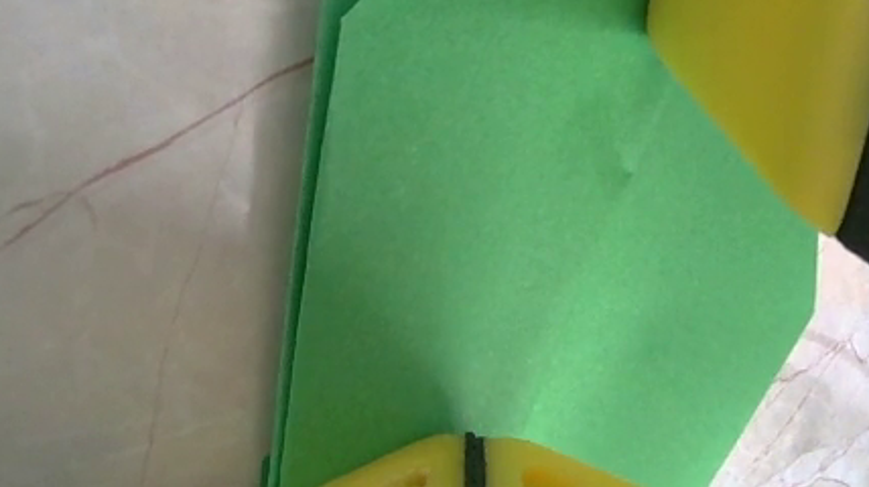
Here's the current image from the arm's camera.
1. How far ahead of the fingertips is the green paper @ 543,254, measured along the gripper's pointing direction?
0.6 inches
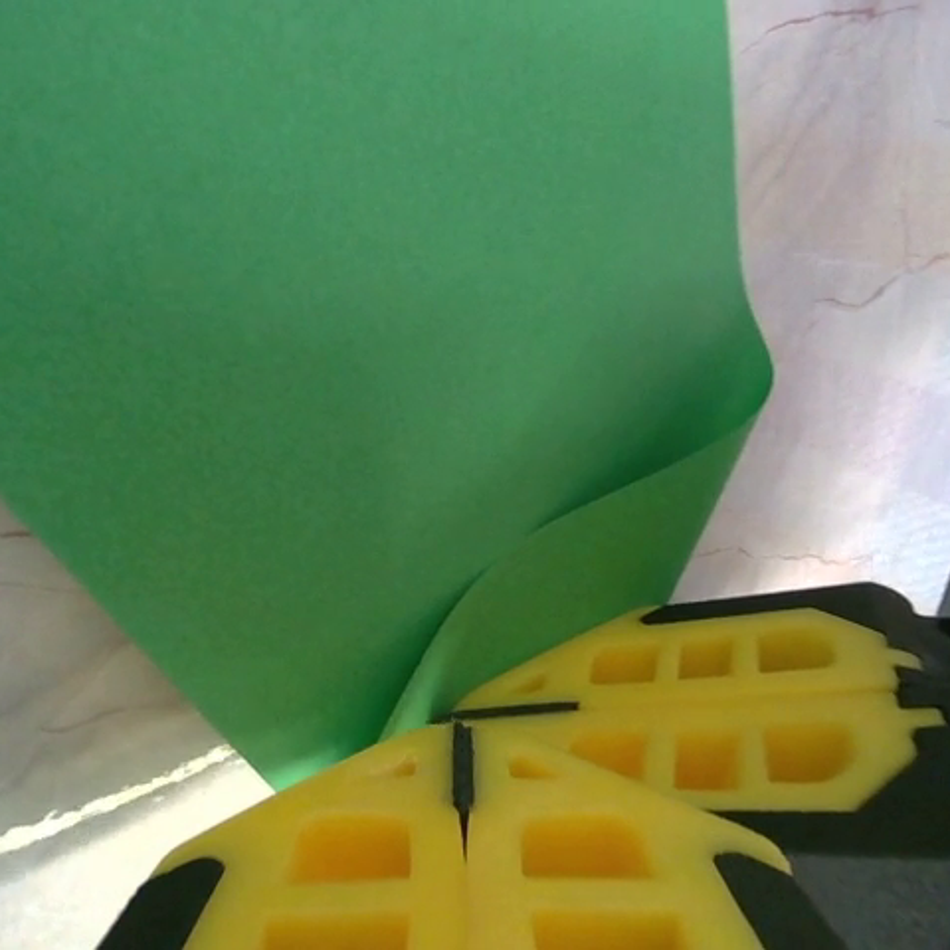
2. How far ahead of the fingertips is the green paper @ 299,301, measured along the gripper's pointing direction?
0.3 inches
